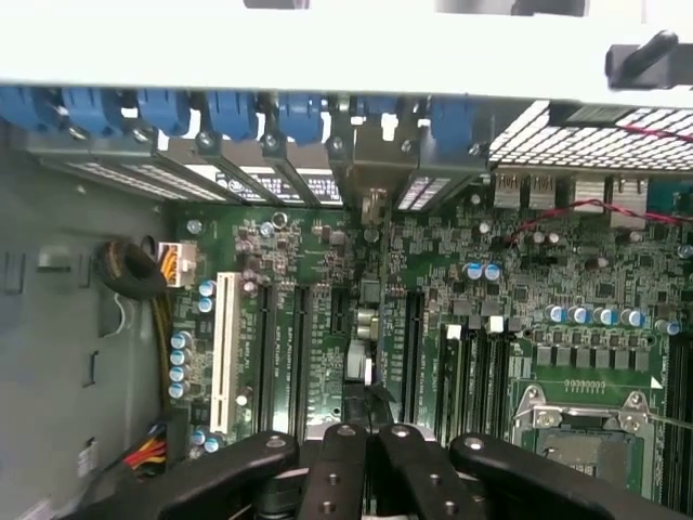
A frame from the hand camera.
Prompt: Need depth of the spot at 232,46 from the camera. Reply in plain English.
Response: 0.087 m, roughly.

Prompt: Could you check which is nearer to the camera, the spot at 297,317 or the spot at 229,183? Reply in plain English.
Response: Should be the spot at 229,183.

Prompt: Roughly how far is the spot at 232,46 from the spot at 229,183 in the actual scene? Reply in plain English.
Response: It comes to 0.096 m.

